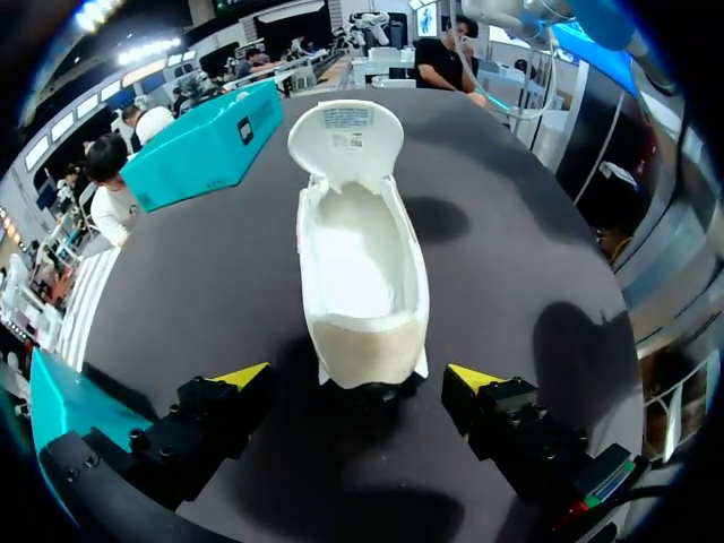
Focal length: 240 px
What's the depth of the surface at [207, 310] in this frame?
245 mm

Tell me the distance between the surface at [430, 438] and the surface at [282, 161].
488 mm

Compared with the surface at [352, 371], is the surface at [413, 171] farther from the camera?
yep

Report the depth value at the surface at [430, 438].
164 mm

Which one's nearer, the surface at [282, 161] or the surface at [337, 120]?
the surface at [337, 120]

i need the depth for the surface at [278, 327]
229 mm

